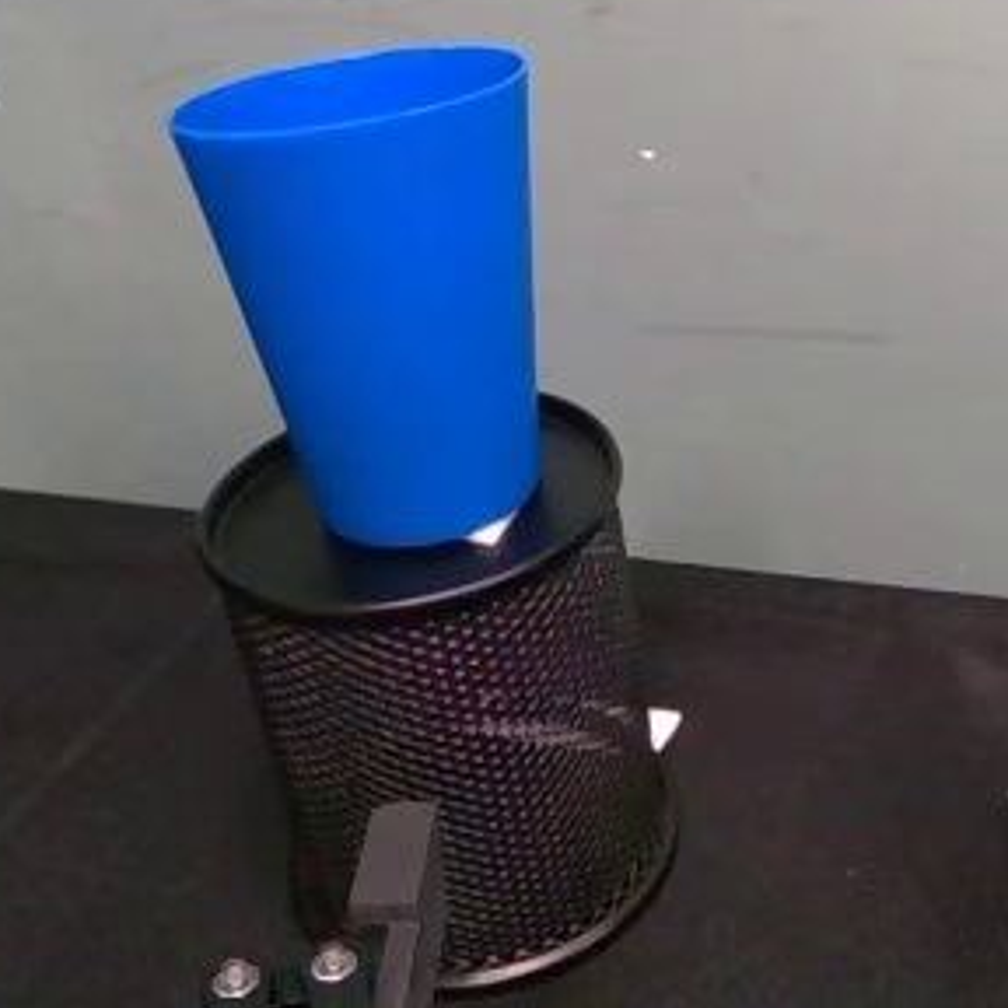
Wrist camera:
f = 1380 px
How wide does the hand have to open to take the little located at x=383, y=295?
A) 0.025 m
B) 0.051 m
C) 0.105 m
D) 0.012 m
B

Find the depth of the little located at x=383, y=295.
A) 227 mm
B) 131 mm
A

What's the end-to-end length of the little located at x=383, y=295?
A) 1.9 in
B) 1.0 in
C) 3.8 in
C

